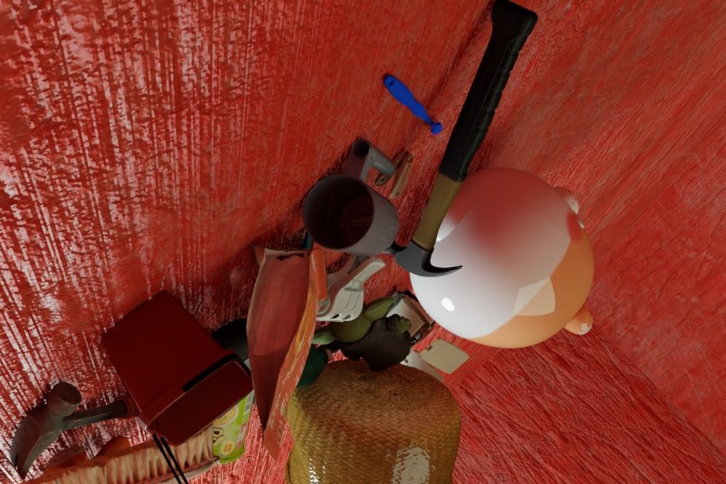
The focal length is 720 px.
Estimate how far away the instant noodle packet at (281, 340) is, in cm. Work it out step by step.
Edges: (301, 250), (274, 459)
Real size across the view ≈ 24.0 cm
Size in pixels = √((301 - 274)² + (459 - 250)²) = 211 px
Depth = focal length × real size / size in pixels = 720 × 24.0 / 211 = 81.9 cm
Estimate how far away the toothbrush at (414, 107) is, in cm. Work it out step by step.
Edges: (384, 75), (440, 131)
Real size across the view ≈ 8.7 cm
Size in pixels = √((440 - 384)² + (131 - 75)²) = 79 px
Depth = focal length × real size / size in pixels = 720 × 8.7 / 79 = 79.3 cm
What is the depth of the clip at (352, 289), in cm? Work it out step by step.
Edges: (372, 256), (338, 322)
Real size across the view ≈ 10.7 cm
Size in pixels = √((372 - 338)² + (322 - 256)²) = 74 px
Depth = focal length × real size / size in pixels = 720 × 10.7 / 74 = 104.1 cm
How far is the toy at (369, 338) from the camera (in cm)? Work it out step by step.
Edges: (313, 343), (395, 299)
Real size across the view ≈ 15.4 cm
Size in pixels = √((395 - 313)² + (343 - 299)²) = 93 px
Depth = focal length × real size / size in pixels = 720 × 15.4 / 93 = 119.2 cm
